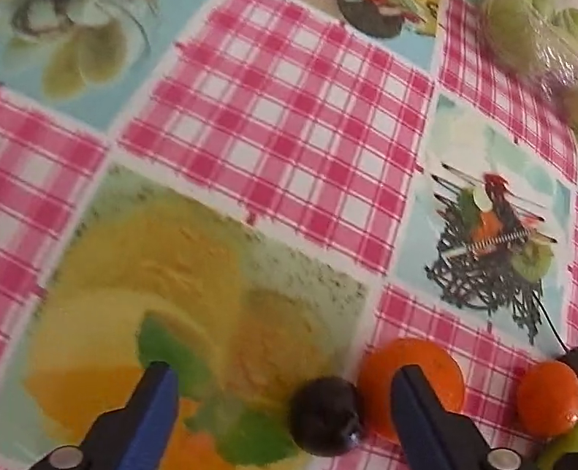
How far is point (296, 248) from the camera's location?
6.78 inches

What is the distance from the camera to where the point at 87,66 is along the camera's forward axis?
168 millimetres

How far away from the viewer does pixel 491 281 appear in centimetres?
20.2

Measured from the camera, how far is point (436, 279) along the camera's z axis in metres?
0.19

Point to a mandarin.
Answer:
(432,365)

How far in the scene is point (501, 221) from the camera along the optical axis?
21.7cm

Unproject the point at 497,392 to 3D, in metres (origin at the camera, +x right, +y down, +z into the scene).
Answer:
(0.097, 0.072, 0.183)

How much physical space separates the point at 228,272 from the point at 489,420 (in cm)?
13.4

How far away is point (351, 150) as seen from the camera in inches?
7.73

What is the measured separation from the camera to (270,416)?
0.487 ft

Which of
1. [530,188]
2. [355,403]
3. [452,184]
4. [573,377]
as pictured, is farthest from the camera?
[530,188]

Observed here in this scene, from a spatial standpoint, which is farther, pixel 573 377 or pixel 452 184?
pixel 452 184

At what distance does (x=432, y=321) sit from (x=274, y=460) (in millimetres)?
89

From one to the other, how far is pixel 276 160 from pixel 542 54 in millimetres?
192

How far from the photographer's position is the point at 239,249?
0.17m

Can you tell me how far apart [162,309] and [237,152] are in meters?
0.07

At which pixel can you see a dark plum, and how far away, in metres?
(324, 417), 0.133 metres

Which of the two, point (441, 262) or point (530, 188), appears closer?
point (441, 262)

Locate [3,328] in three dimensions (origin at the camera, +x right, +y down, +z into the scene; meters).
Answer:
(-0.096, 0.031, 0.127)
